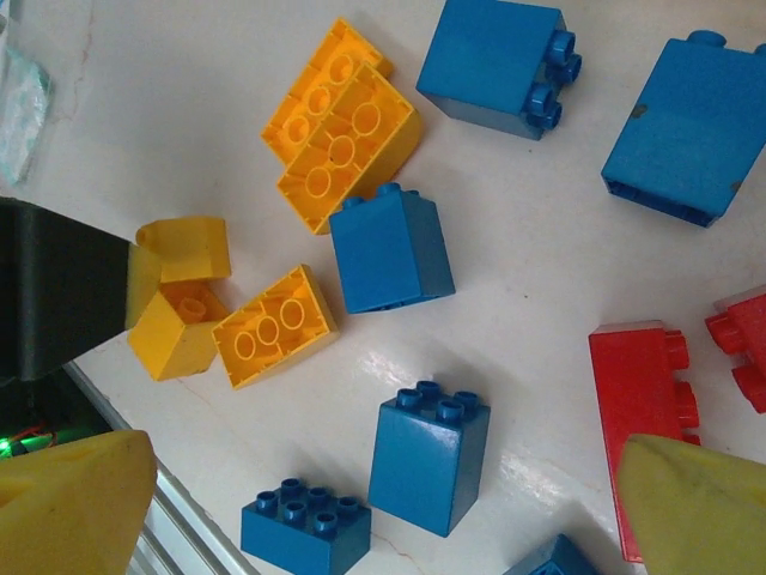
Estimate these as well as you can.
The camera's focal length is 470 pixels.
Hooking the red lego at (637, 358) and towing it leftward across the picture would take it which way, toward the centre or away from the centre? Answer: toward the centre
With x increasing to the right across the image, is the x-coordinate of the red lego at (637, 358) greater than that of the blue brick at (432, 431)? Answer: yes
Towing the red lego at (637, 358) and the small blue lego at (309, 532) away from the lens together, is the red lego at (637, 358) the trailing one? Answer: yes
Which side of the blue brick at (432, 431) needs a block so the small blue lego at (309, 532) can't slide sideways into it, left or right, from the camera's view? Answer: left
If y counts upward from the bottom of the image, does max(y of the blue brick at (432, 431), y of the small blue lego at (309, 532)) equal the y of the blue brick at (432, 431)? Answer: yes
